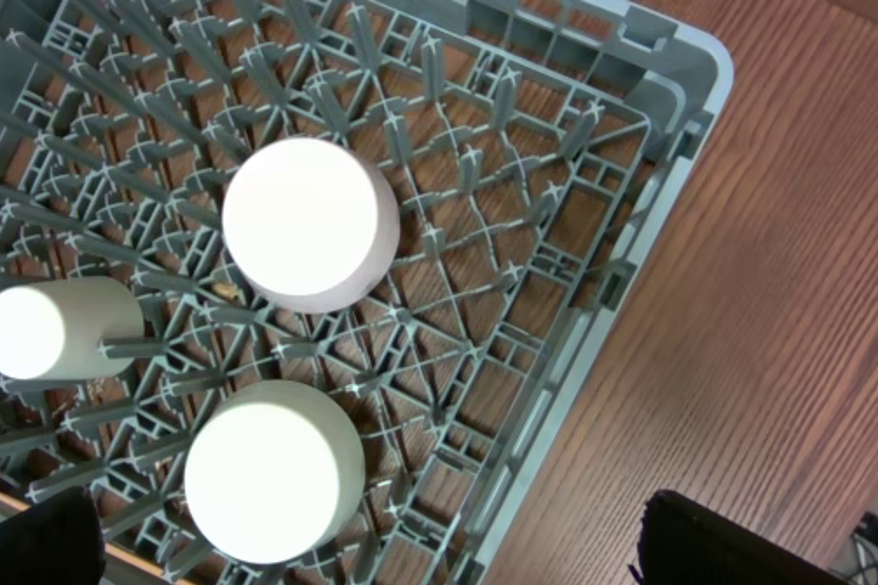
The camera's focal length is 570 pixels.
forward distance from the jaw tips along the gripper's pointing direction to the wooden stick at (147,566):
0.228 metres
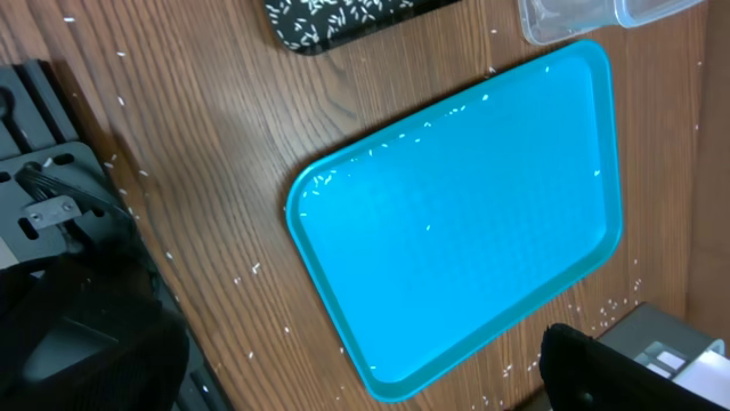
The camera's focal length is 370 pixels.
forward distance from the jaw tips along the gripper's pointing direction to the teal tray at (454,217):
0.291 metres
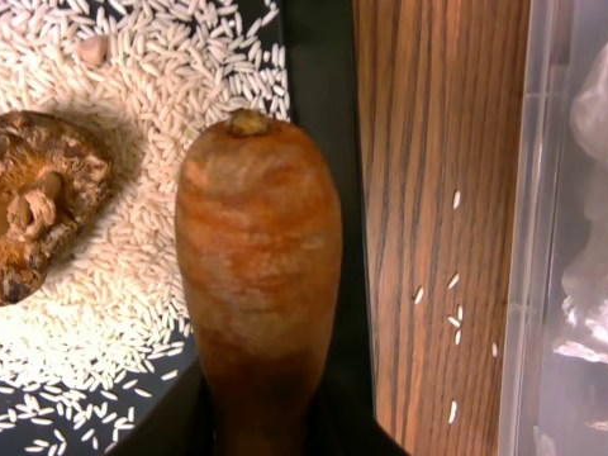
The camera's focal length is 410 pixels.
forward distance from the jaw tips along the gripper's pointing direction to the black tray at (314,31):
0.078 metres
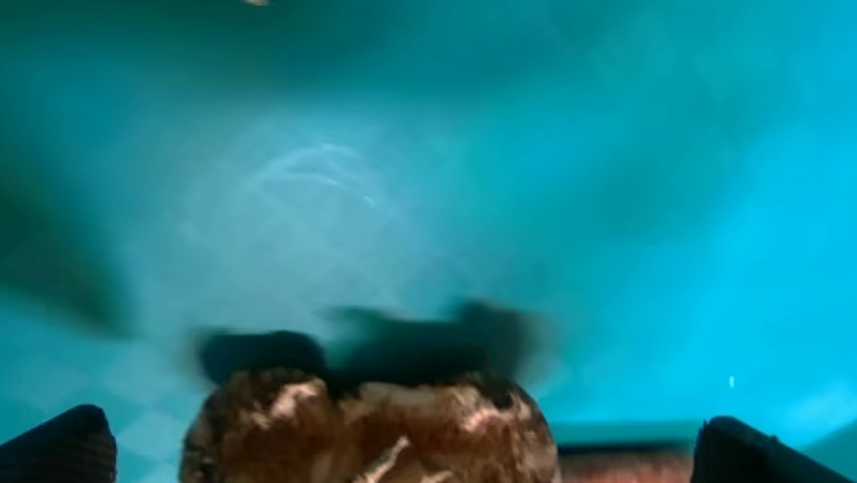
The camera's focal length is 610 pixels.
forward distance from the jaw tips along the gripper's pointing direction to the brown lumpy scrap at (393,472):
0.006 metres
